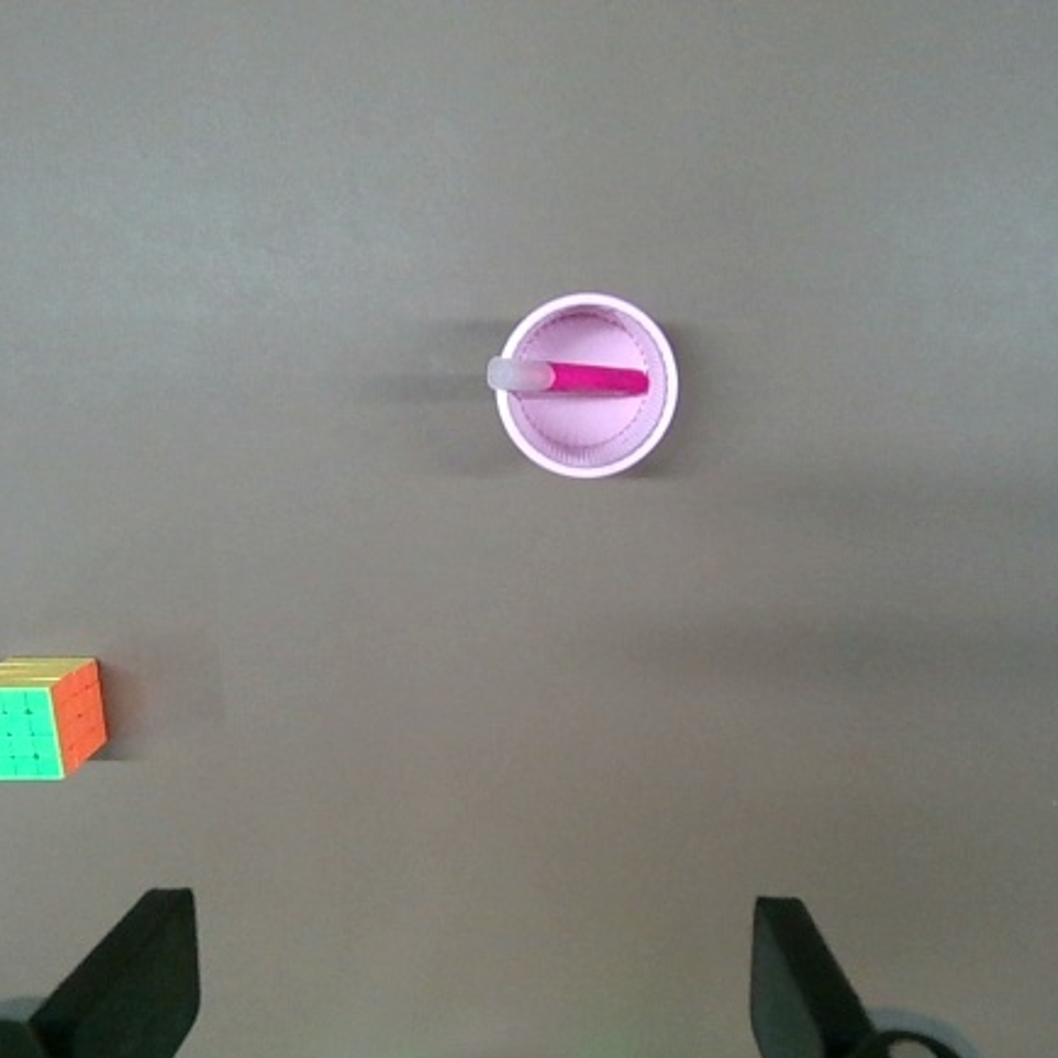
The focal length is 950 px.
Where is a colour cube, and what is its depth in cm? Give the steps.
Pixel: (30, 717)
Endpoints: (31, 659), (31, 778)
Size in pixels = 778 − 659 = 119 px
True size ≈ 7.5 cm
Distance from the camera = focal length × true size / size in pixels = 950 × 7.5 / 119 = 59.9 cm
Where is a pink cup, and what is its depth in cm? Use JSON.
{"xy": [593, 425], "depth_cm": 56.4}
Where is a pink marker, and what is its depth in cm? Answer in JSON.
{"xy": [513, 376], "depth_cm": 45.8}
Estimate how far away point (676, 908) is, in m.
0.65
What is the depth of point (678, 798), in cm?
62.9
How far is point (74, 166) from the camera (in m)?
0.54
